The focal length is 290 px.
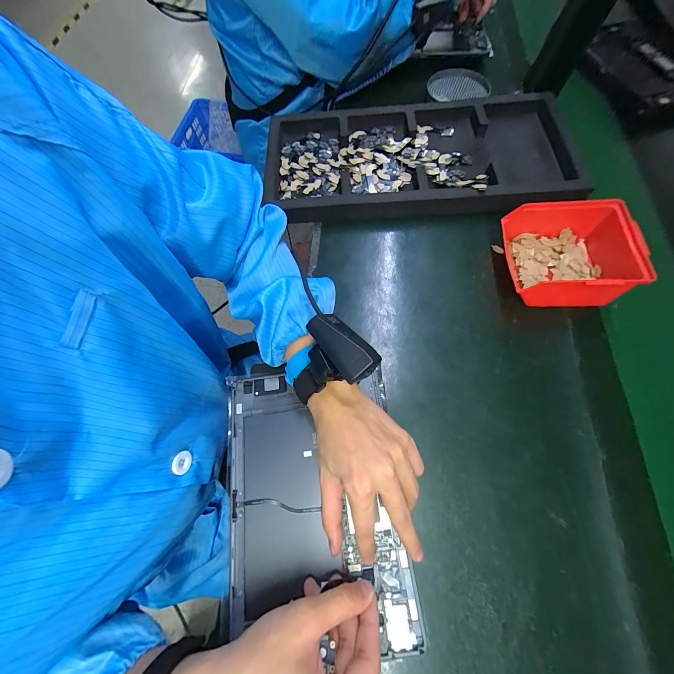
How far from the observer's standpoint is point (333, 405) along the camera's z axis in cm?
27.4

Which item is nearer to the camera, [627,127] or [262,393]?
[262,393]

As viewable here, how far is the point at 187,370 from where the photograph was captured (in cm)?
26.2

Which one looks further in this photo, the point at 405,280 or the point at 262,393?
the point at 405,280

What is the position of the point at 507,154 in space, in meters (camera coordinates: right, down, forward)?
(0.276, -0.294, 0.462)

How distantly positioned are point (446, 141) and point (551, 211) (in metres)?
0.230

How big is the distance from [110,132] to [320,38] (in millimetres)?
488

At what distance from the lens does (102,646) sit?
21.7 cm

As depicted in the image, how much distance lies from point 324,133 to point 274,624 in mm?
642

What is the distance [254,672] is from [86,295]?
262 mm

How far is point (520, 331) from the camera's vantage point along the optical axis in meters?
0.365

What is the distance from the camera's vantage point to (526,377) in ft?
1.113

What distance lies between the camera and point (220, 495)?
40.0cm

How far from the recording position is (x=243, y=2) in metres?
0.512

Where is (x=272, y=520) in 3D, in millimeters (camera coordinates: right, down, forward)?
(-65, 184, 287)

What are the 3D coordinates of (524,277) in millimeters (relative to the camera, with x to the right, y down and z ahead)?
(256, -81, 392)

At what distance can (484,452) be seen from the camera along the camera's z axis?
12.45 inches

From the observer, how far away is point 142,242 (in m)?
0.204

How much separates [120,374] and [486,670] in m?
0.390

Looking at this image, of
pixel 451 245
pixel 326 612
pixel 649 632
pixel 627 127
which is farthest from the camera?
pixel 627 127

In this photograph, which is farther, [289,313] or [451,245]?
[451,245]

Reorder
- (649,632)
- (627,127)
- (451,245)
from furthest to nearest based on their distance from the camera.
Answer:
(627,127)
(451,245)
(649,632)

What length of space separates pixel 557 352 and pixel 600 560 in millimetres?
211
